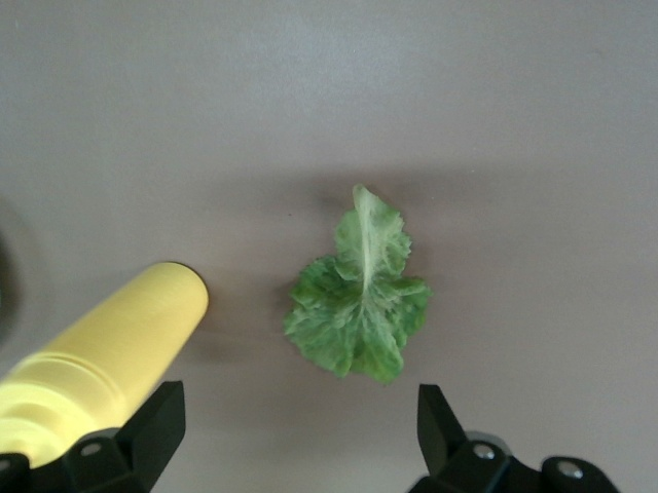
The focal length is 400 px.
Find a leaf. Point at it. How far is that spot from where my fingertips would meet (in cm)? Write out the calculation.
Where the fingertips would meet: at (305, 392), depth ≈ 16.4 cm
Leaf: at (360, 308), depth ≈ 32.9 cm
Ahead = object depth − fingertip depth = 32.9 − 16.4 = 16.5 cm
Right of the fingertips ≈ 3.5 cm
Down from the fingertips ≈ -1.0 cm
Total distance = √(ahead² + right² + down²) = √(16.5² + 3.5² + (-1.0)²) = 16.9 cm
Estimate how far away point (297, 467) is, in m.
0.411
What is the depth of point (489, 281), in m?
0.337
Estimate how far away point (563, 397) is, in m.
0.371
